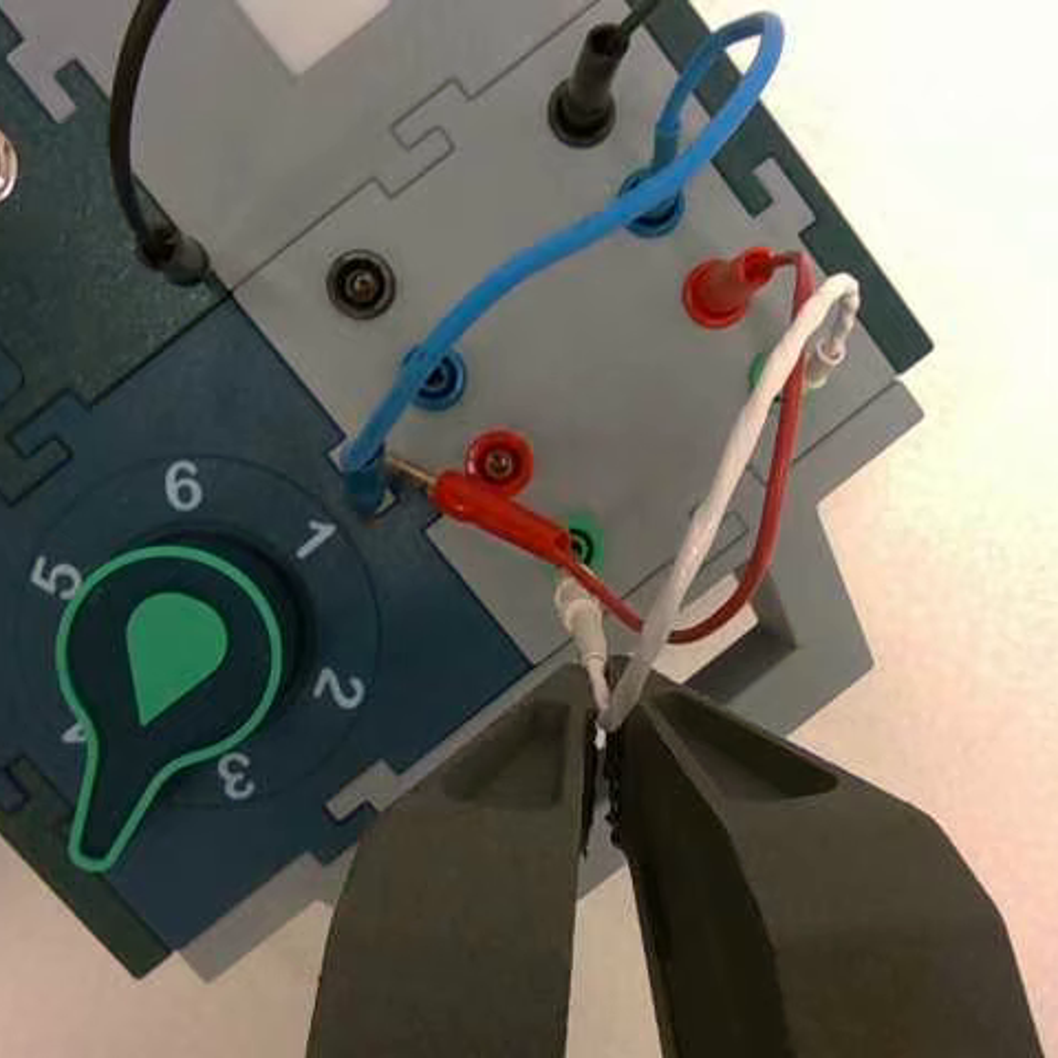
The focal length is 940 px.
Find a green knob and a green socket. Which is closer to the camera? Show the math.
Green knob: at (157, 686), depth: about 17.5 cm
Green socket: at (585, 536), depth: about 19.9 cm
Comparison: 17.5 < 19.9
Closer: green knob
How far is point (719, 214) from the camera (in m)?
0.194
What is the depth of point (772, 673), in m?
0.204
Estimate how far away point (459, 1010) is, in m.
0.069
